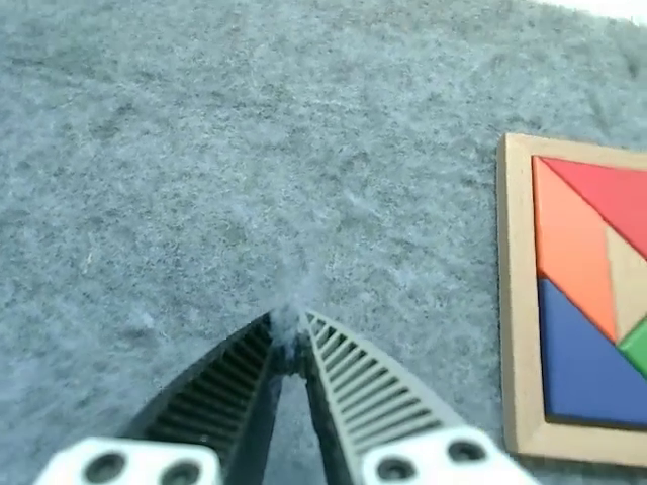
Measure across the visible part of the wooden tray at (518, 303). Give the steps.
Actual span ~ 11.7 cm
Opposite edges: (571, 141), (571, 459)
Span in pixels = 459 - 141 = 318 px
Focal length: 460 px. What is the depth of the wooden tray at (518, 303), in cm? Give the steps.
Distance from the camera = focal length * actual span / span in pixels = 460 * 11.7 / 318 = 16.9 cm
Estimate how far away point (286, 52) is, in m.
0.196
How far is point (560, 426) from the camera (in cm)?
14.6
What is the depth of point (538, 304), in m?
0.158
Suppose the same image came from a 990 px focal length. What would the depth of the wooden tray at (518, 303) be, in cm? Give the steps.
Distance from the camera = focal length * actual span / span in pixels = 990 * 11.7 / 318 = 36.4 cm
